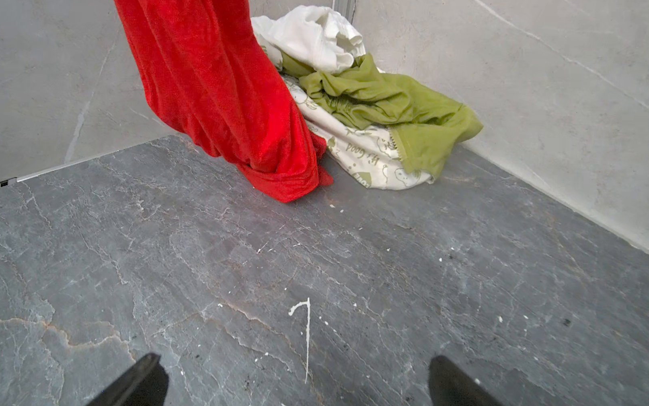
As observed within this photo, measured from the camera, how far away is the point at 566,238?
0.36 meters

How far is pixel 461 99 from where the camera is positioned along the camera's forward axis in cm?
49.5

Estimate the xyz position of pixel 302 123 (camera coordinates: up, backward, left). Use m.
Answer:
(0.077, -0.284, 0.024)

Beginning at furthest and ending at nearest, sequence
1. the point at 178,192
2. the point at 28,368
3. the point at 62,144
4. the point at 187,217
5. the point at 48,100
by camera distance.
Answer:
the point at 62,144 → the point at 48,100 → the point at 178,192 → the point at 187,217 → the point at 28,368

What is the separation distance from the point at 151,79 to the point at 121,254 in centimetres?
17.8

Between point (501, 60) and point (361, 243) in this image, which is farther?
point (501, 60)

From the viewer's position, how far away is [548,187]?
1.459 ft

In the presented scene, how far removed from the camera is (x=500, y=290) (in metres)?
0.30

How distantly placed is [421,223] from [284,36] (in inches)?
11.15

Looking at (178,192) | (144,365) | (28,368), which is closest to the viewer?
(144,365)

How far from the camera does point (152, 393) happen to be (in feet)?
0.24

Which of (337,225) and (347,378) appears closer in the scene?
(347,378)

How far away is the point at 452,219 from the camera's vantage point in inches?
14.26

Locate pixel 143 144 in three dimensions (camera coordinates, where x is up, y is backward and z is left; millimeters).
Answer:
(86, -398, 285)

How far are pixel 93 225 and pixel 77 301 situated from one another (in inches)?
3.64

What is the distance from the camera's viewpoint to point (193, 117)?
23.4 centimetres

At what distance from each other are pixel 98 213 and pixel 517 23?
59.8cm

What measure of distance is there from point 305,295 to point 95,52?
44.6cm

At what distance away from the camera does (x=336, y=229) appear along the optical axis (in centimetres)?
32.9

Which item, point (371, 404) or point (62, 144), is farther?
point (62, 144)

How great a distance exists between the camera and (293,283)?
0.28 meters

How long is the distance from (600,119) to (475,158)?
136mm

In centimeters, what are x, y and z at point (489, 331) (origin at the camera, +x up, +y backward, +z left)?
(-11.4, -26.8, -15.3)
